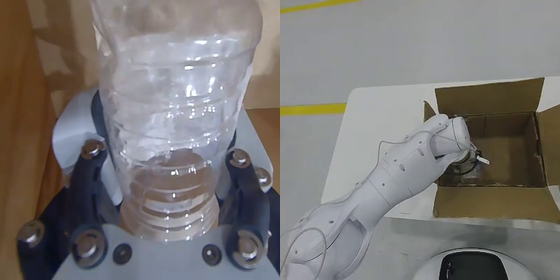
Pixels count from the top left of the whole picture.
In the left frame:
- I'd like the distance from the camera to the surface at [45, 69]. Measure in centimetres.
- 18 centimetres
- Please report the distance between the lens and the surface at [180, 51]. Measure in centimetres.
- 6 centimetres
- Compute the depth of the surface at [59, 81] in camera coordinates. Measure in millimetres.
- 194 millimetres
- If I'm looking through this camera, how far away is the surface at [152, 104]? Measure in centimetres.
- 7 centimetres
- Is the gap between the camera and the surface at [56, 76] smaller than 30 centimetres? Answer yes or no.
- yes
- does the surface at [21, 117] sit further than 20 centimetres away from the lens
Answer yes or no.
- no
